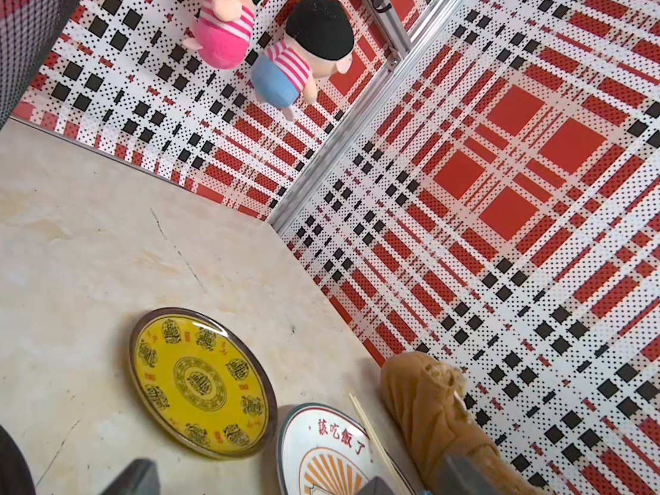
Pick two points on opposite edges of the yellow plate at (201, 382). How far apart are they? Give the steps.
Real size ≈ 14.6 cm
Edges: (135, 325), (266, 441)
Size in pixels = √((266 − 135)² + (441 − 325)²) = 175 px
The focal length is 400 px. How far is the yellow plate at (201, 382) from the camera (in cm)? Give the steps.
Distance from the camera = focal length × real size / size in pixels = 400 × 14.6 / 175 = 33.4 cm
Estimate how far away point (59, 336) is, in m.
0.300
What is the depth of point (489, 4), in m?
0.786
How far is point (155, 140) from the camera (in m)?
0.681
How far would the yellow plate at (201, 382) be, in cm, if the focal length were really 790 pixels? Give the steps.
Distance from the camera = focal length × real size / size in pixels = 790 × 14.6 / 175 = 65.9 cm
